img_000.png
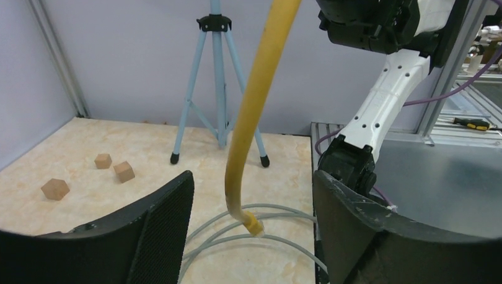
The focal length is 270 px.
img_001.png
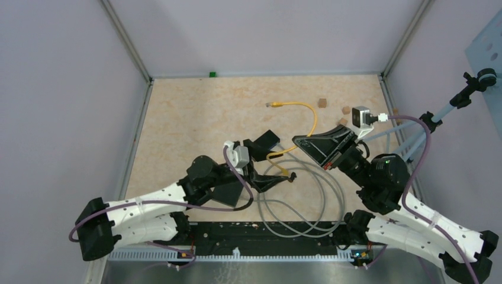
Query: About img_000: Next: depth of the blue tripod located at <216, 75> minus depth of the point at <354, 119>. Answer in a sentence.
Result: The range offset of the blue tripod located at <216, 75> beyond the point at <354, 119> is 13.9cm.
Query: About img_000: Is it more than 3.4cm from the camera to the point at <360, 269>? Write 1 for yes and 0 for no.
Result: 1
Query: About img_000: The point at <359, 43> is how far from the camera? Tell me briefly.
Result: The camera is separated from the point at <359, 43> by 28.0cm.
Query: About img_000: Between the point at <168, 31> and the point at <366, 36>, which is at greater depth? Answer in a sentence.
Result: Checking the point at <168, 31> against the point at <366, 36>, the farther from the camera turns out to be the point at <168, 31>.
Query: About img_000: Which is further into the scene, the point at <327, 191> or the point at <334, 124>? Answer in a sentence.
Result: Depth comparison of the point at <327, 191> and the point at <334, 124>: the farther is the point at <334, 124>.
